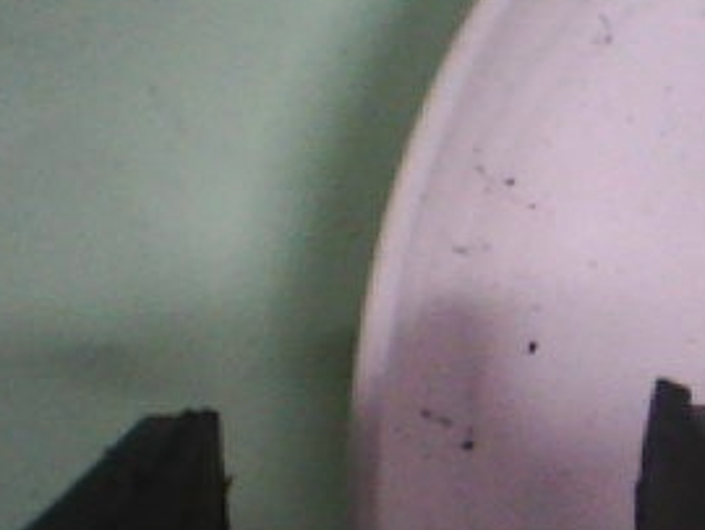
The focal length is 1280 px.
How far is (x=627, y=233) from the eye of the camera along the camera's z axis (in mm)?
170

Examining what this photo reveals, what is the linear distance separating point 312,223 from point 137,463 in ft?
0.185

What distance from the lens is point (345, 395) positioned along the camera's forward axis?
156mm

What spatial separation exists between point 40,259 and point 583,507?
0.238ft

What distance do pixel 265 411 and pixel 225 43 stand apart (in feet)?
0.146

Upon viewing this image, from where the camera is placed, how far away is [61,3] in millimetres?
149

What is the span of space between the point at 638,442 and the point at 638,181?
3.5cm

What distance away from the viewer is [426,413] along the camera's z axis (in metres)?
0.147

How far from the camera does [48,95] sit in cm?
14.7

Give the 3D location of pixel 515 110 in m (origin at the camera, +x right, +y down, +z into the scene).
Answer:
(0.020, -0.019, 0.159)

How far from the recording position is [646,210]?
172 millimetres

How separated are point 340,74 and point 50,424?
2.15 inches

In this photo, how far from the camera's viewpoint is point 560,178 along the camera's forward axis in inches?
6.50

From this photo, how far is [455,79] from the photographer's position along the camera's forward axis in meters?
0.136

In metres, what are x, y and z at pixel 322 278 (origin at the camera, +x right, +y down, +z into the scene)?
(-0.004, 0.002, 0.157)

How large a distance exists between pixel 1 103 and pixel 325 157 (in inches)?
1.52

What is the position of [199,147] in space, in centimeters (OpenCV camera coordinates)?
(-1.8, -1.4, 15.3)

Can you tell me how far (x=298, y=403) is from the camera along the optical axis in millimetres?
154
